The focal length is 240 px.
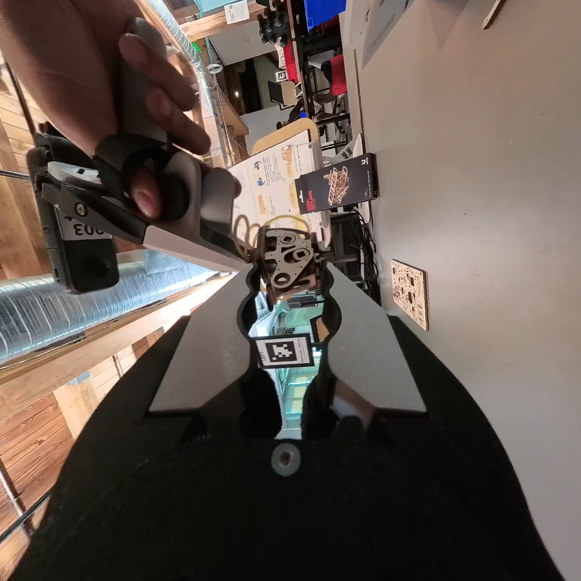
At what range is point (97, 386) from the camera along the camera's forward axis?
8.874ft

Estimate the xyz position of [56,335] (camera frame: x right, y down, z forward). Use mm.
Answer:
(-1573, 304, 1640)

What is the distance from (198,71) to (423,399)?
685.7 cm

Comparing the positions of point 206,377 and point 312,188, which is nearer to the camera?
point 206,377

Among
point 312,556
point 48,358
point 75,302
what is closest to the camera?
point 312,556

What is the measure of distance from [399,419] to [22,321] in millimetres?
2139

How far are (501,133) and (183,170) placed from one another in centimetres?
21.9

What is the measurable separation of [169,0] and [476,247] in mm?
6787

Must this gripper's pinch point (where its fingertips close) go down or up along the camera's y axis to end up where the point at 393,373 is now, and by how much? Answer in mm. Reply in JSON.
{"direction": "down", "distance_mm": 39}

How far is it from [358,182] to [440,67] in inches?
11.85

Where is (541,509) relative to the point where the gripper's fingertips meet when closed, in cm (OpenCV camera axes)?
(19.2, 18.2, 3.4)

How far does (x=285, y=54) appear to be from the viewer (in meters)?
2.470

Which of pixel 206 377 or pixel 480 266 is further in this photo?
pixel 480 266

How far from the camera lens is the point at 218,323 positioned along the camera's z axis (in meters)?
0.091

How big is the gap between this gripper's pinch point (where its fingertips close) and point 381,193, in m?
0.451

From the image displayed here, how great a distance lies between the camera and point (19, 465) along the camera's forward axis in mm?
1987

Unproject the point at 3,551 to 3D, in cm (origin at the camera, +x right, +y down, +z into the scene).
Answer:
(-214.8, 195.7, 182.6)

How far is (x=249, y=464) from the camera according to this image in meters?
0.049

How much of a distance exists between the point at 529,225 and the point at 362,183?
1.367 ft

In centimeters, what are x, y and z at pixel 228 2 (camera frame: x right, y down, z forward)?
(-109.0, -509.1, 431.4)

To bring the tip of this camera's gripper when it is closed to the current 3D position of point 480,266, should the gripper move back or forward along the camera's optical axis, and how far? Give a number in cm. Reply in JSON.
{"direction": "forward", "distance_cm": 6.6}

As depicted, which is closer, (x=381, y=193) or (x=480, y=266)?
(x=480, y=266)

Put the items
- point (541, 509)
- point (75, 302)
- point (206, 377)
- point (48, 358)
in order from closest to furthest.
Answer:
point (206, 377) → point (541, 509) → point (75, 302) → point (48, 358)

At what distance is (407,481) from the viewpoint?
0.047m

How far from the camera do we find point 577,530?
15.7 cm

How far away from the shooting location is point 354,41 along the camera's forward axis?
9.92 inches

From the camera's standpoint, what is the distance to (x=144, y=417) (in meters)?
0.061
